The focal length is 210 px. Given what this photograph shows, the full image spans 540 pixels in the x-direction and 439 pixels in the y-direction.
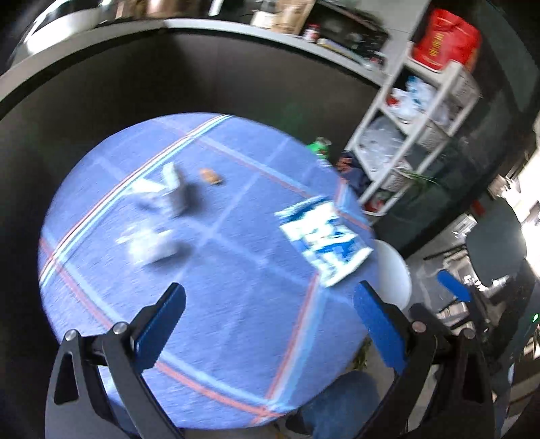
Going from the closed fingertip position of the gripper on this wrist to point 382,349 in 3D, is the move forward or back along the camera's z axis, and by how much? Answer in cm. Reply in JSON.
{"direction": "back", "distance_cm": 6.0}

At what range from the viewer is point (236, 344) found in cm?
19.0

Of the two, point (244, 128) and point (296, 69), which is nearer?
point (244, 128)

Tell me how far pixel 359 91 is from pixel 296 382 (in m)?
1.29

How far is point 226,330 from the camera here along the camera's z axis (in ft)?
0.65

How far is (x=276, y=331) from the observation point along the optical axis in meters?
0.21

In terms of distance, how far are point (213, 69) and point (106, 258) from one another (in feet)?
3.38

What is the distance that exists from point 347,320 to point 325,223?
13.8 centimetres

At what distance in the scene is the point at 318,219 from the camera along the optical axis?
0.28m

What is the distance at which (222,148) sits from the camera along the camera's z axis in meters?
0.37

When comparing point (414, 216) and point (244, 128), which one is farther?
point (414, 216)

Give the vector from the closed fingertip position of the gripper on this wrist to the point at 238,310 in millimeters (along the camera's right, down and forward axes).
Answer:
(-36, 61, 84)

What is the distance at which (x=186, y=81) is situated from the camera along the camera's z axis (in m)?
0.83

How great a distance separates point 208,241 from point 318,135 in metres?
1.16

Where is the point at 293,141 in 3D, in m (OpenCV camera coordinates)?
(0.054, -0.191, 0.455)

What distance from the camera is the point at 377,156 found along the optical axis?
86.6 cm

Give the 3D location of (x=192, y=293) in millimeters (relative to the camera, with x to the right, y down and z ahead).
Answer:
(-86, 77, 210)

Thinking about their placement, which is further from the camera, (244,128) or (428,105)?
(428,105)

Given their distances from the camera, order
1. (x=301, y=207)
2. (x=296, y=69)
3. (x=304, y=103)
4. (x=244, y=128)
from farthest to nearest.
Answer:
1. (x=304, y=103)
2. (x=296, y=69)
3. (x=244, y=128)
4. (x=301, y=207)

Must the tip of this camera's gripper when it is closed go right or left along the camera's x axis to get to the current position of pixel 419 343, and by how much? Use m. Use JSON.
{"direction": "right", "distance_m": 0.057}

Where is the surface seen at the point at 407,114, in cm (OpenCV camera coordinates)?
(55.9, -44.8, 62.3)

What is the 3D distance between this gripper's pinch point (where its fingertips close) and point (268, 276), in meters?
0.12

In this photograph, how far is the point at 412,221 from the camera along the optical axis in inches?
33.92

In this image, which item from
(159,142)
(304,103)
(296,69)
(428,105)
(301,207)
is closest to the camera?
(301,207)

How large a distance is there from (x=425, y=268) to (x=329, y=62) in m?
1.60

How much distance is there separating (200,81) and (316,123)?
70.4 centimetres

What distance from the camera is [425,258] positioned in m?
1.34
